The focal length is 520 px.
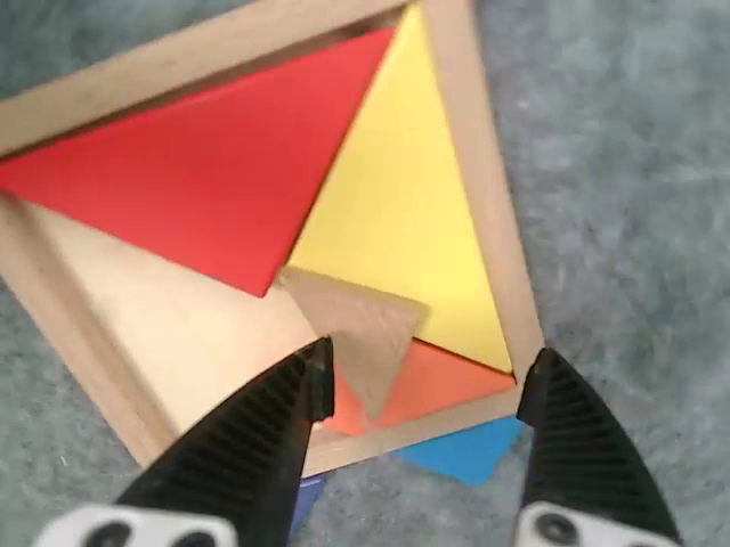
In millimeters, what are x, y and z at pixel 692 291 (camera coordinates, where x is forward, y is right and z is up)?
(148, 95, -7)

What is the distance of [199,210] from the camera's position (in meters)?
0.120

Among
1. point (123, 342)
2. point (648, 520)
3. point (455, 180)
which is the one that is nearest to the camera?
point (648, 520)

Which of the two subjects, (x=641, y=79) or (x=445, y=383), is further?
(x=445, y=383)

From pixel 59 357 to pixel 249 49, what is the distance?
10.1 centimetres

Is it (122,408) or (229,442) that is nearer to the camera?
(229,442)

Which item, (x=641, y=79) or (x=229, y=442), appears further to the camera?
(x=641, y=79)

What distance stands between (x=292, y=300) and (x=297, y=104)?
0.051 metres

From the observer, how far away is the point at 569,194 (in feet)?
0.441

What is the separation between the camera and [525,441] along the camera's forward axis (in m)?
0.167

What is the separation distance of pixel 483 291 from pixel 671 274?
0.185ft

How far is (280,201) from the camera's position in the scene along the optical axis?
0.121 metres

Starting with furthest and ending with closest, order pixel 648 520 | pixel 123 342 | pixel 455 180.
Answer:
pixel 123 342 → pixel 455 180 → pixel 648 520

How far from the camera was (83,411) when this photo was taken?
15.4 centimetres

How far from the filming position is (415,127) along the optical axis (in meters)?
0.117

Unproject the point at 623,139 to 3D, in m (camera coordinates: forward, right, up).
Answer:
(0.129, 0.066, 0.032)

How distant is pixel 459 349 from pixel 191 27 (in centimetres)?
10.1

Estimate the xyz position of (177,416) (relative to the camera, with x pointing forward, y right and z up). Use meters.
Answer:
(0.152, -0.053, -0.044)

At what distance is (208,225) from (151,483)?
60mm

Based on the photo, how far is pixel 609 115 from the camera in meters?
0.127

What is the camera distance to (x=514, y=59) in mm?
121

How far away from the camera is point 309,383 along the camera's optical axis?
4.41 inches

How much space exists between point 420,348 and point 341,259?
0.111 ft
